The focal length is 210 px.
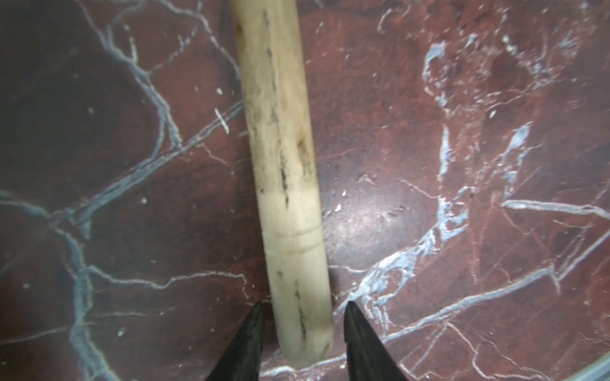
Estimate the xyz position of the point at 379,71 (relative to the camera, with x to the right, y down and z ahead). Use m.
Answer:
(0.032, -0.048, 0.092)

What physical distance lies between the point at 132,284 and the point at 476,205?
165 mm

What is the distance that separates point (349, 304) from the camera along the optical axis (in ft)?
0.294

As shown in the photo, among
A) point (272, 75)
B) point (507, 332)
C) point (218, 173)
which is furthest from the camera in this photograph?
point (507, 332)

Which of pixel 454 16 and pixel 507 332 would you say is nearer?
pixel 454 16

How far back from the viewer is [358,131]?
0.310 ft

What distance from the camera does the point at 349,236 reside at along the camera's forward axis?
102 mm

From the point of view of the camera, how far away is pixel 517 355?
137 millimetres

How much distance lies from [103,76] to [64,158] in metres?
0.031

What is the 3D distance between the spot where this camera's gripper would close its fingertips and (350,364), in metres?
0.026

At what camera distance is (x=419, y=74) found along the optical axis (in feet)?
0.313

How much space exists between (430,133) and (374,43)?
46 millimetres

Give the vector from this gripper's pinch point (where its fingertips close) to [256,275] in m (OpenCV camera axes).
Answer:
(-0.021, -0.015, 0.001)

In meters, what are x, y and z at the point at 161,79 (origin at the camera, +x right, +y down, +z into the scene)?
(-0.052, -0.038, 0.078)

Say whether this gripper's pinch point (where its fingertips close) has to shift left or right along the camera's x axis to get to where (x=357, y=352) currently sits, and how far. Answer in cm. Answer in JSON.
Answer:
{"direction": "right", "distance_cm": 1.8}

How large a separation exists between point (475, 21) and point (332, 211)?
0.339 feet

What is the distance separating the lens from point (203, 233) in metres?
0.089

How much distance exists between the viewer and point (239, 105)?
0.084 meters

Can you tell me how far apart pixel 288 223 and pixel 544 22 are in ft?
0.500

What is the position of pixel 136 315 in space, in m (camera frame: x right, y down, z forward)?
(-0.070, 0.049, 0.089)

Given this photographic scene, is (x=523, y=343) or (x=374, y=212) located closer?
(x=374, y=212)

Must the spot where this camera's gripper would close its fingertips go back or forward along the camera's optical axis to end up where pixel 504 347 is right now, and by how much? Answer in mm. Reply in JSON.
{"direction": "forward", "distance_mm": 38}

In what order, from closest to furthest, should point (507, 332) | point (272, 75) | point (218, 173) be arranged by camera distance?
1. point (272, 75)
2. point (218, 173)
3. point (507, 332)

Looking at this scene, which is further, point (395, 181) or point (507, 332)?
point (507, 332)

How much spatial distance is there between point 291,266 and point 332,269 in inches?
1.43

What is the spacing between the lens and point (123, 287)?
0.087m

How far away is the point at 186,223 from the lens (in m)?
0.087
